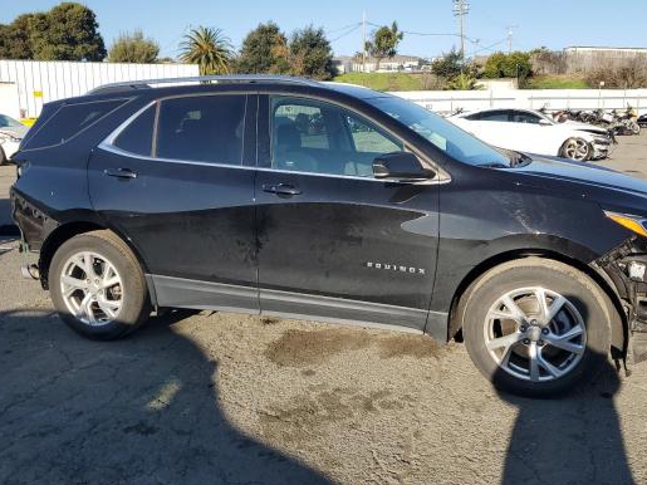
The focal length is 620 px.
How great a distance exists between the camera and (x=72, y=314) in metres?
4.73

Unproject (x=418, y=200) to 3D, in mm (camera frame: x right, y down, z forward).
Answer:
(578, -255, 3727)

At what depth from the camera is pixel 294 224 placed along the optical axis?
3.99 meters

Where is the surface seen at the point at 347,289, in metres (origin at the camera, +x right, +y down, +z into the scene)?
(0.15, 0.30, 3.94)

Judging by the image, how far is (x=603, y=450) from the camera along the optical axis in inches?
124

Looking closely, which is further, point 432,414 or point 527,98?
point 527,98

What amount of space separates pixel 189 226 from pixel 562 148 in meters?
15.7

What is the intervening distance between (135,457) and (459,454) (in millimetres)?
1655

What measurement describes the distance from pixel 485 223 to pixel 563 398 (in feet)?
3.84

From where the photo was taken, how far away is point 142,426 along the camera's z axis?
11.5 feet

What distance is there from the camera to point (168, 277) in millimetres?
4432

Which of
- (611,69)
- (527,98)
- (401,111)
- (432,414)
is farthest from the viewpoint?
(611,69)

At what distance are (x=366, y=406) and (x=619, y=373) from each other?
1723 mm

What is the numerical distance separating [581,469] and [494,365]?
0.86 meters

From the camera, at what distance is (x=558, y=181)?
145 inches

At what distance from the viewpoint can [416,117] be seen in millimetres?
4411

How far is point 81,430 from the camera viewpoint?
348cm

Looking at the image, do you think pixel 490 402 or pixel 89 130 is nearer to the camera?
pixel 490 402

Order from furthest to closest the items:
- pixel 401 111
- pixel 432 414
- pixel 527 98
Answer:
pixel 527 98, pixel 401 111, pixel 432 414

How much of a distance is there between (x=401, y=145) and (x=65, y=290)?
2.75 meters

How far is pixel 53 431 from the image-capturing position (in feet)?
11.4

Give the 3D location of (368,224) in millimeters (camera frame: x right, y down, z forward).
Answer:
(280, -113, 3813)
